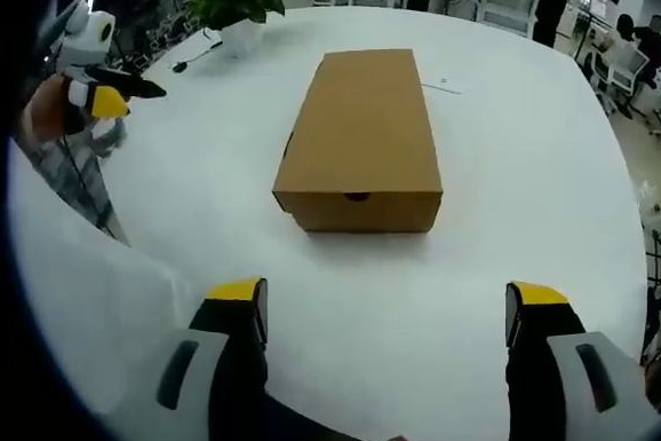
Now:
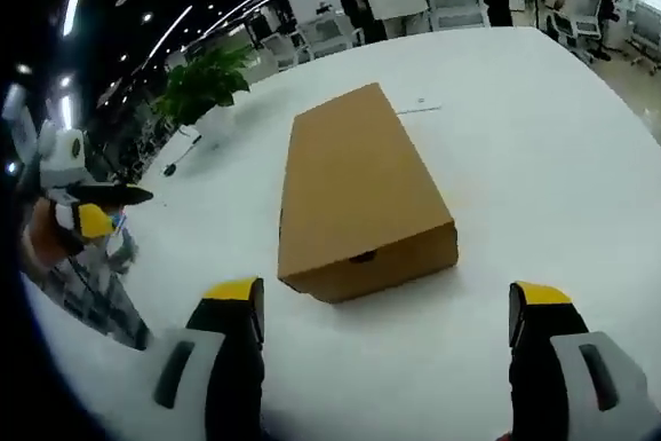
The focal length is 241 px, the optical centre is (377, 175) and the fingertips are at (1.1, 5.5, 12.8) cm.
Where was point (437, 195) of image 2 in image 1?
[435, 166]
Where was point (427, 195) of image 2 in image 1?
[425, 163]
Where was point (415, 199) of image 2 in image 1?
[414, 164]
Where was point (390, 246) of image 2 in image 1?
[382, 194]
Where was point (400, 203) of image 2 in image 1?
[402, 161]
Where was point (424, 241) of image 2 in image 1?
[409, 201]
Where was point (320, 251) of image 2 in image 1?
[319, 179]
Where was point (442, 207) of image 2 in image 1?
[436, 177]
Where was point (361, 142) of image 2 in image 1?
[383, 98]
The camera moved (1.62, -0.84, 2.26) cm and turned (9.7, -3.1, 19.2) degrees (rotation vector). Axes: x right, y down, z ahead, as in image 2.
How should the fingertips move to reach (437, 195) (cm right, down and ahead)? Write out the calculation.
In image 1: (435, 166)
Lens distortion: small
Without the rotation = (435, 166) rotated by (-9.7, 3.1, -19.2) degrees = (449, 185)
Shift in x = 449 - 437 = 12 px
Pixels from centre = 449 - 377 = 72 px
Depth = (focal length * move right - pixels from centre * move ahead) / shift = (241 * 1.62 - 72 * 2.26) / 12 = (390.42 - 162.72) / 12 = 227.7 / 12 = 19.0 cm
Right of the camera = (x - centre x) * depth / focal length = (437 - 377) * 19.0 / 241 = 4.7 cm
Down from the camera = (y - centre y) * depth / focal length = (195 - 175) * 19.0 / 241 = 1.6 cm
From the fingertips = (right, down, depth) - fingertips = (4.7, 1.6, 19.0) - (1.1, 5.5, 12.8) = (3.6, -3.9, 6.2) cm
Would closing now pinch that exact spot? no
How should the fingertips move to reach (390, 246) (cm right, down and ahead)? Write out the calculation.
In image 1: (382, 194)
Lens distortion: small
Without the rotation = (382, 194) rotated by (-9.7, 3.1, -19.2) degrees = (408, 230)
Shift in x = 408 - 390 = 18 px
Pixels from centre = 408 - 377 = 31 px
Depth = (focal length * move right - pixels from centre * move ahead) / shift = (241 * 1.62 - 31 * 2.26) / 18 = (390.42 - 70.06) / 18 = 320.36 / 18 = 17.8 cm
Right of the camera: about 1.0 cm
Down from the camera: about 5.4 cm
From the fingertips = (right, down, depth) - fingertips = (1.0, 5.4, 17.8) - (1.1, 5.5, 12.8) = (-0.1, -0.1, 5.0) cm
Would closing now pinch that exact spot? no
